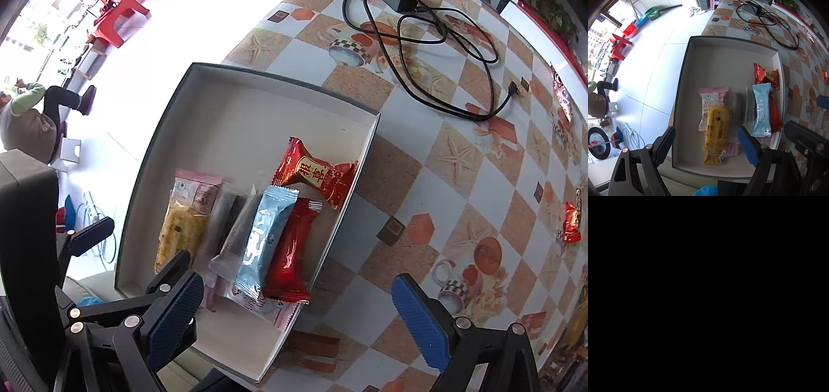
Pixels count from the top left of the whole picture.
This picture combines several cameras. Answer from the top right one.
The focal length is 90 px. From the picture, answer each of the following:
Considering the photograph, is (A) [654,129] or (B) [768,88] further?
(A) [654,129]

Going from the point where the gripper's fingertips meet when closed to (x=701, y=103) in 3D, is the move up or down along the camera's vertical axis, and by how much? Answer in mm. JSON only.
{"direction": "up", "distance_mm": 33}

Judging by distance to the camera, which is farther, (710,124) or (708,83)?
(708,83)

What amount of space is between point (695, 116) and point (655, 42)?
3.986ft

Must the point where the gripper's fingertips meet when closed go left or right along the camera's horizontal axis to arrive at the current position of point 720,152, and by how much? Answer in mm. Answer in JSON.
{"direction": "right", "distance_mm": 24}

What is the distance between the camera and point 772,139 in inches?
5.54

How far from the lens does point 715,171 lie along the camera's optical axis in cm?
15.6

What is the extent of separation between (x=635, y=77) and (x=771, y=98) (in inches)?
50.62

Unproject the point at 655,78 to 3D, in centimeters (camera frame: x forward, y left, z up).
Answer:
(81.6, 52.2, 24.1)

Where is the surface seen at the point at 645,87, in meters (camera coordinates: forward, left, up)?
(0.831, 0.659, 0.158)

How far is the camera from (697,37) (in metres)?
0.160

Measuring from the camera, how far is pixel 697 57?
186 mm

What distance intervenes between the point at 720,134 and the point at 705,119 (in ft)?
0.116

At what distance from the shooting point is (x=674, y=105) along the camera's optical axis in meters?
0.151

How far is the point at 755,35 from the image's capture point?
175 mm

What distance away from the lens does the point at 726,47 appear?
0.591 feet

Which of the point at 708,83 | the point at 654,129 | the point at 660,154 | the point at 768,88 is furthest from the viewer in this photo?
the point at 654,129

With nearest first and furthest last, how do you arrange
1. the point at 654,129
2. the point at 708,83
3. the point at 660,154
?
the point at 660,154 < the point at 708,83 < the point at 654,129

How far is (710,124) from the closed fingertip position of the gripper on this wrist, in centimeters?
1.1

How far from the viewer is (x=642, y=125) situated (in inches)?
32.02

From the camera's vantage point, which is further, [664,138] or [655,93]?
[655,93]

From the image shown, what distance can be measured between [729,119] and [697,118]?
0.213 ft

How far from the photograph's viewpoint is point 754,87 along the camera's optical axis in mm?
151

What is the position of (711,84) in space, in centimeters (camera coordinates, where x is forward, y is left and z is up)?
(17.9, -1.0, 3.6)

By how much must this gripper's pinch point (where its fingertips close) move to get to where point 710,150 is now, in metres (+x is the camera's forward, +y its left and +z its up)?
(0.010, -0.006, -0.045)

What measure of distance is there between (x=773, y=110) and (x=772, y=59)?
5.15 inches

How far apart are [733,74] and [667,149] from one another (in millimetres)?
170
